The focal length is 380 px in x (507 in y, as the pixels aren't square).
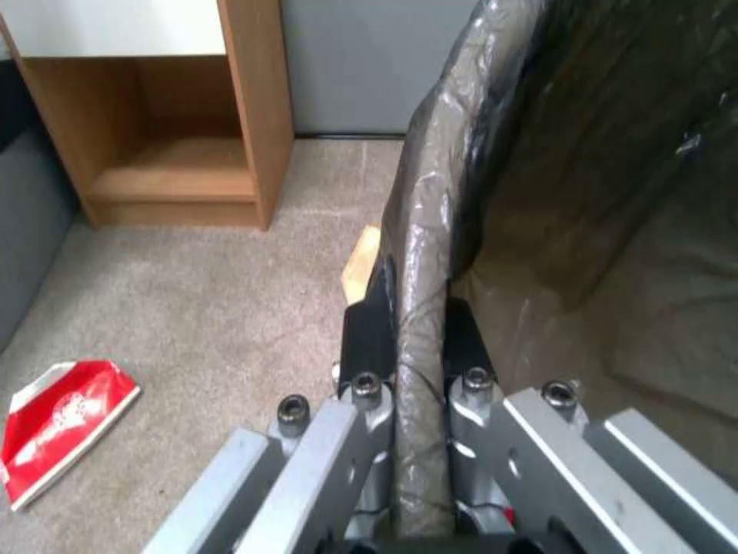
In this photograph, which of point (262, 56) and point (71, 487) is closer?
point (71, 487)

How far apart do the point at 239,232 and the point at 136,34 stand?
0.324 m

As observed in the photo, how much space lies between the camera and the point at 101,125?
0.837 meters

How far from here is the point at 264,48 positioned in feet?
2.509

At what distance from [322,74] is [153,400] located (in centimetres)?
68.2

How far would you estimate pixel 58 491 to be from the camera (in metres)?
0.519

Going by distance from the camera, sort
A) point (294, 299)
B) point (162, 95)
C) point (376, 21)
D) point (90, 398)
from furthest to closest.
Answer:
1. point (162, 95)
2. point (376, 21)
3. point (294, 299)
4. point (90, 398)

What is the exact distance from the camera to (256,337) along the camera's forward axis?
2.167 ft

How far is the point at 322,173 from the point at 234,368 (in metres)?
0.459

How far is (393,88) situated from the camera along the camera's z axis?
37.61 inches

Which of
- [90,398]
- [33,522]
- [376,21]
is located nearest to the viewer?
[33,522]

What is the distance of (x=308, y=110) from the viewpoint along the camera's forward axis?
39.60 inches

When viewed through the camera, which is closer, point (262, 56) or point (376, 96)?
point (262, 56)

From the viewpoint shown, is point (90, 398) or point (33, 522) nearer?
point (33, 522)

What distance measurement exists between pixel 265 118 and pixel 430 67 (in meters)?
0.416

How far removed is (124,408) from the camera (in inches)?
23.13

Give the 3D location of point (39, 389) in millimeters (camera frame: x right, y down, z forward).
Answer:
(-450, 112, 513)

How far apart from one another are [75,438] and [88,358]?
134 millimetres

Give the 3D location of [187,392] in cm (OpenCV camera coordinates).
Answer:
(-28.8, 13.4, 60.4)

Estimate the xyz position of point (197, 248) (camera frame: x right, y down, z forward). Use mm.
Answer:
(-358, -51, 797)

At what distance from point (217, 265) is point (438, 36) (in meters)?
0.636

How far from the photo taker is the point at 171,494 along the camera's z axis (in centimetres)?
51.5

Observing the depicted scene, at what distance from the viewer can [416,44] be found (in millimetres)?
893
